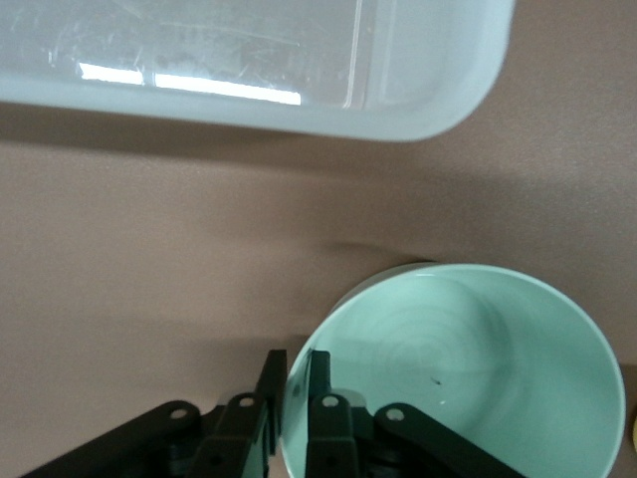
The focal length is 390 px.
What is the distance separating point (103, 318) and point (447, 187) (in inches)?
6.35

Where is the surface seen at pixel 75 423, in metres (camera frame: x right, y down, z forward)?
(-0.118, 0.086, 0.183)

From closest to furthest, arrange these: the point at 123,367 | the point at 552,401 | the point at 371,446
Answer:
the point at 371,446 → the point at 552,401 → the point at 123,367

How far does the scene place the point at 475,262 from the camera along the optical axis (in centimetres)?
16.7

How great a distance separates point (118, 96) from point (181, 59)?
9.7 centimetres

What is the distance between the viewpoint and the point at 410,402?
0.603 ft

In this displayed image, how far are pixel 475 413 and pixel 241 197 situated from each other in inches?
5.71

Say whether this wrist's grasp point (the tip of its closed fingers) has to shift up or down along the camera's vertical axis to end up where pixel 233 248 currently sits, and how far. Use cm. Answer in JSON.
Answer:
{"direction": "up", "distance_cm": 6.0}

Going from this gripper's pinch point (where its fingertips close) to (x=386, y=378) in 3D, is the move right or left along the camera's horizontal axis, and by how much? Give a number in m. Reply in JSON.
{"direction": "right", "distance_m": 0.041}

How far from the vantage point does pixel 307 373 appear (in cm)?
14.7

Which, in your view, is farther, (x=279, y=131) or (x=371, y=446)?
(x=279, y=131)

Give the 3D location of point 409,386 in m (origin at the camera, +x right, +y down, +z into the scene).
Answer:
(0.042, 0.068, 0.182)

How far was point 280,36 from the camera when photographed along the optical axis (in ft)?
0.48

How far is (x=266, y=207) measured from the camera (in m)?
0.16

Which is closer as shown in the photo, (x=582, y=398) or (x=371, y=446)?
(x=371, y=446)

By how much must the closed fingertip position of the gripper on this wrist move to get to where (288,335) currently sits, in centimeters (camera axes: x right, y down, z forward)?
(-0.5, -2.1, 0.9)

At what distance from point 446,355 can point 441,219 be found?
64 mm

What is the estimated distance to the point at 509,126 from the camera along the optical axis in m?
0.15

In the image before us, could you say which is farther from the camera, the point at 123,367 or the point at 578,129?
the point at 123,367

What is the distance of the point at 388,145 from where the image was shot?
157 millimetres

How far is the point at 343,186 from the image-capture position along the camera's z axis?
16.0 cm

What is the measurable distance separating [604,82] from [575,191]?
4.4 centimetres

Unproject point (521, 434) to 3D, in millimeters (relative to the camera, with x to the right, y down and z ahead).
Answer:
(83, 80, 159)

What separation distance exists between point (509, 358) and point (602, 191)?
81 mm

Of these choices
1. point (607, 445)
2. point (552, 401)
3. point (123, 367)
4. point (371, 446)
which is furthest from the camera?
point (123, 367)

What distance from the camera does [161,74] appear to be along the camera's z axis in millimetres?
150

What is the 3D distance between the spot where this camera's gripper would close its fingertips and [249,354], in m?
0.03
